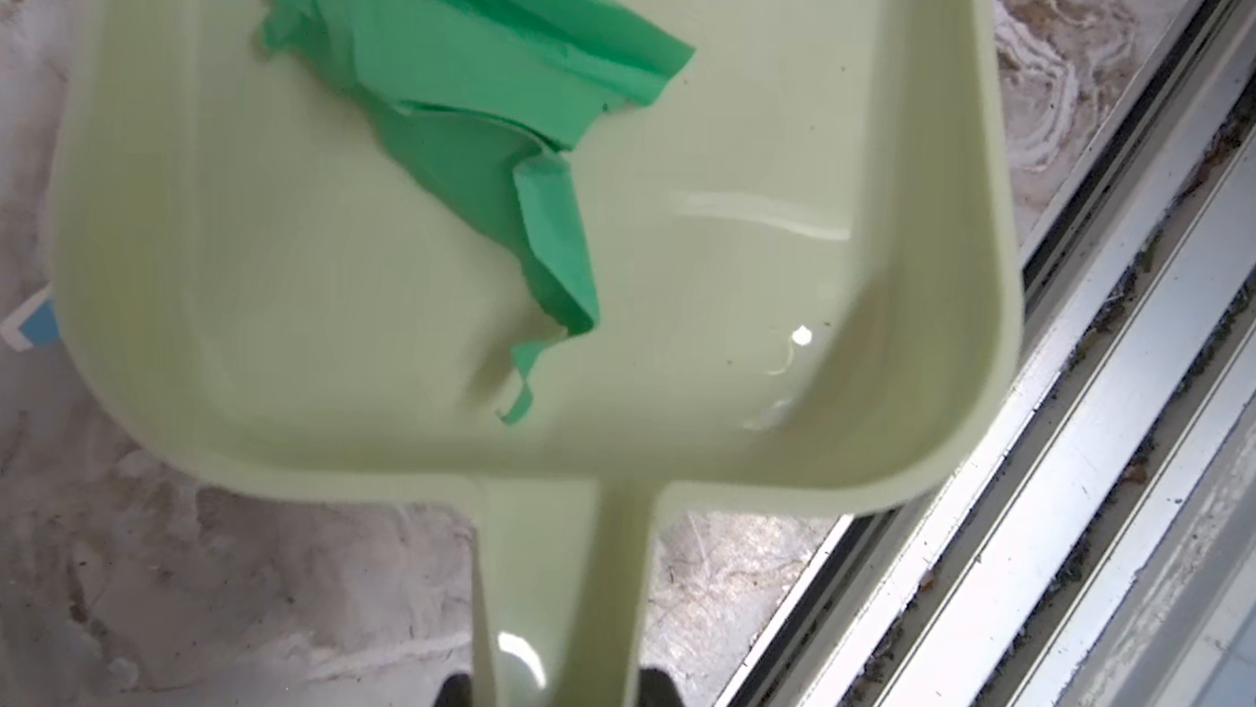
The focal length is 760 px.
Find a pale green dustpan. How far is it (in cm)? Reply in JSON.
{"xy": [770, 162], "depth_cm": 12.3}
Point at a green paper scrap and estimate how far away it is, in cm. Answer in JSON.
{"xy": [464, 67], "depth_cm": 11.5}
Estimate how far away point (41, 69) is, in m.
0.227
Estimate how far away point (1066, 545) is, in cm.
21.9
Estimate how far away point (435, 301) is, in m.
0.115
